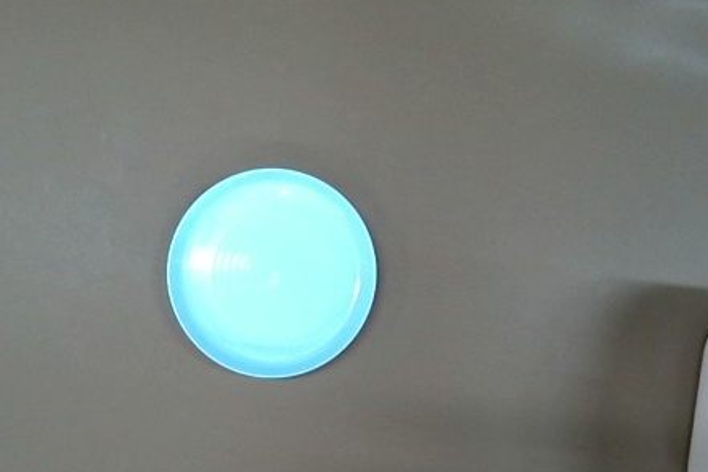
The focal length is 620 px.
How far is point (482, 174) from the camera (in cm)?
57.1
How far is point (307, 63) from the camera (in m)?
0.566
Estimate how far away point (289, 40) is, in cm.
56.5
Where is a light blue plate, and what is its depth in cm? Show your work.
Location: (270, 275)
Opposite edges: (167, 272), (376, 272)
Apparent size = 376 - 167 = 209 px
True size ≈ 18.5 cm
Depth = focal length * true size / apparent size = 620 * 18.5 / 209 = 54.9 cm
